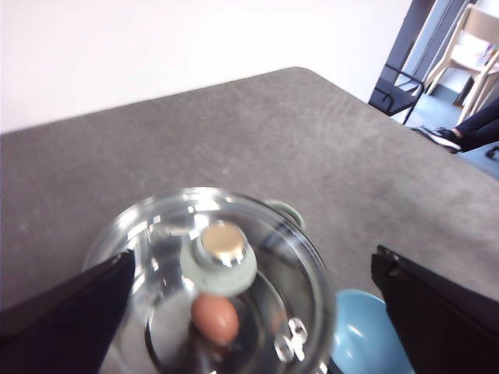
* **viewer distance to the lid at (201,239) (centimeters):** 31.5
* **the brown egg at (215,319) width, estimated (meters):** 0.061
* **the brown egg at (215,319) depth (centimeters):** 39.0
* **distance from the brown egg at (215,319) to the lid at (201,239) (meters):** 0.124
